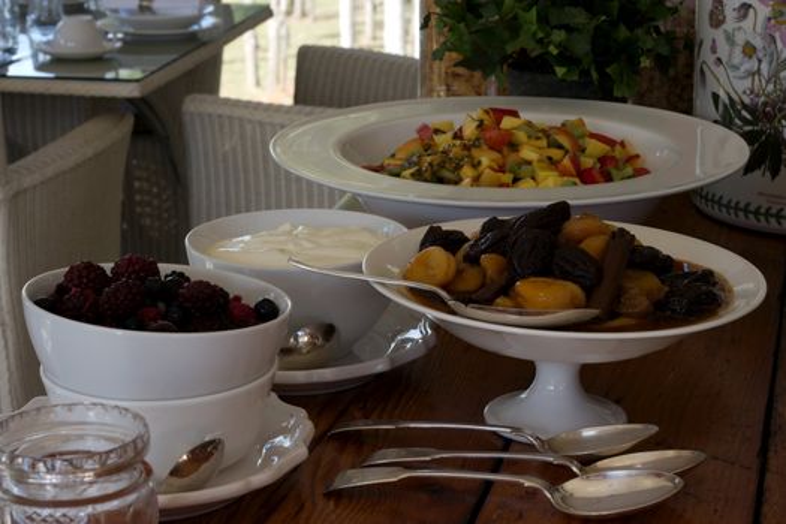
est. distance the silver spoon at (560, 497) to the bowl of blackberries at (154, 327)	25.6 cm
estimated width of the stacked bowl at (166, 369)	13.7 cm
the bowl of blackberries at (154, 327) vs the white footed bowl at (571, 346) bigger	the white footed bowl
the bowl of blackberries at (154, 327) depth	113.1 cm
